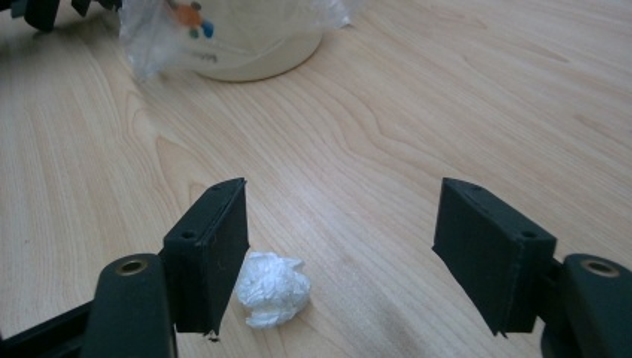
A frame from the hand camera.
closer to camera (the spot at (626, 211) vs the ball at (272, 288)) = ball at (272, 288)
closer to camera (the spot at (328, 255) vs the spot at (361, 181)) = spot at (328, 255)
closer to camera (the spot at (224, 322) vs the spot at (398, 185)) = spot at (224, 322)
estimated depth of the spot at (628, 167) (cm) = 18.4
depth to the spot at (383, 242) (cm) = 16.9
